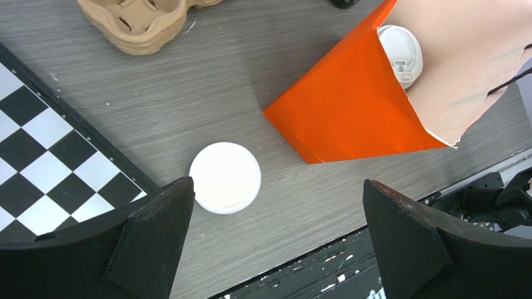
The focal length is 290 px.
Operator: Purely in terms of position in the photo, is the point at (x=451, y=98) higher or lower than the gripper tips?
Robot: In the photo, the point at (x=451, y=98) appears higher than the gripper tips.
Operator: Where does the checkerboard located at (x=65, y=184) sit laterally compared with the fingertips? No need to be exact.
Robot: From here, 249 mm left.
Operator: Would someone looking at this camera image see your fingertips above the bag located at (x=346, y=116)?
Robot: No.
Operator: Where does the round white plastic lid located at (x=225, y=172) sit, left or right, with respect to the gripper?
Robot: Left.
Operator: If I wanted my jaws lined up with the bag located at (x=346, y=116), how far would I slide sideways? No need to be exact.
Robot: 66 mm right, more or less.
